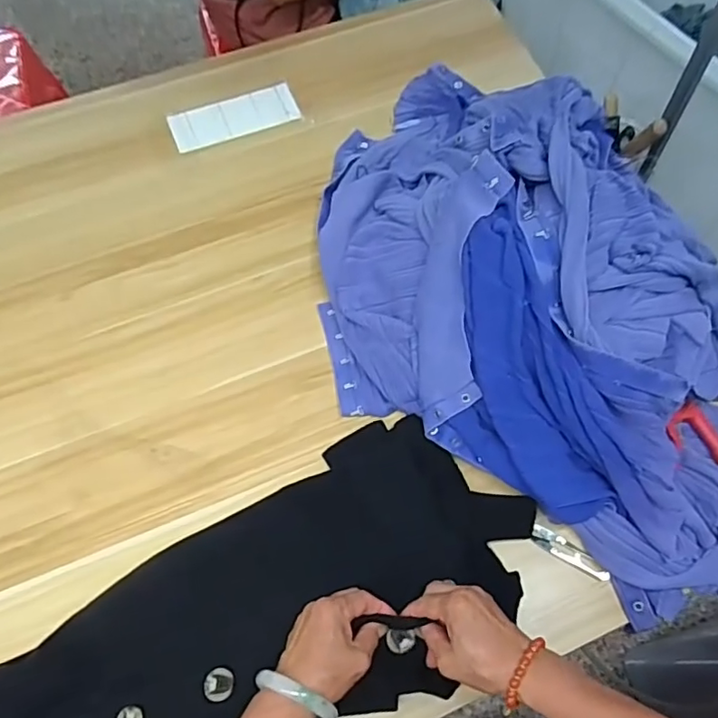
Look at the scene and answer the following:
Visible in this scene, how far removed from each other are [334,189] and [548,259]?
343mm

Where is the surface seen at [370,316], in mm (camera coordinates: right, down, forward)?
(18, -47, 729)

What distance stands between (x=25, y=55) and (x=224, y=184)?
0.836 meters

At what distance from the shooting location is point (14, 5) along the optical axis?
7.347ft

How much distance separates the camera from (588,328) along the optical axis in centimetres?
59.9

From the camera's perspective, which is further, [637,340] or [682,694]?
[682,694]

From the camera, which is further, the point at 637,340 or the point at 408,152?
the point at 408,152

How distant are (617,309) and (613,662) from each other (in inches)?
38.14

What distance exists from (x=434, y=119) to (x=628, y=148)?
29.4 centimetres

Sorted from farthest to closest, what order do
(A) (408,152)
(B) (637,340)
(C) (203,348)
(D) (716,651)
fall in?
(D) (716,651)
(A) (408,152)
(C) (203,348)
(B) (637,340)

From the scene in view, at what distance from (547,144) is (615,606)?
0.521 meters

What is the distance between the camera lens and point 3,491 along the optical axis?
0.690 metres

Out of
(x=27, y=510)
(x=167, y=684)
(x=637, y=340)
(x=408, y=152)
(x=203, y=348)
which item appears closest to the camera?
(x=167, y=684)

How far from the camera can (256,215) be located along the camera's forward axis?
0.866 m

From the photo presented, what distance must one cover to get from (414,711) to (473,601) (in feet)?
0.631

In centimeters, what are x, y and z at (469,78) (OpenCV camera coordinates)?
(17.6, -42.4, 96.0)

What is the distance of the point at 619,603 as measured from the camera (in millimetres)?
590

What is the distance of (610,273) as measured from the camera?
630 millimetres

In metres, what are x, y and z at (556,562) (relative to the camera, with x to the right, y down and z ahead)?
(0.219, 0.226, 0.603)

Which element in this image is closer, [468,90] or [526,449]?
[526,449]

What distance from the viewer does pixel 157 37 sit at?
7.058 ft

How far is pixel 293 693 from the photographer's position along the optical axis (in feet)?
1.362

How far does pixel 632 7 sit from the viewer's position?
100.0cm
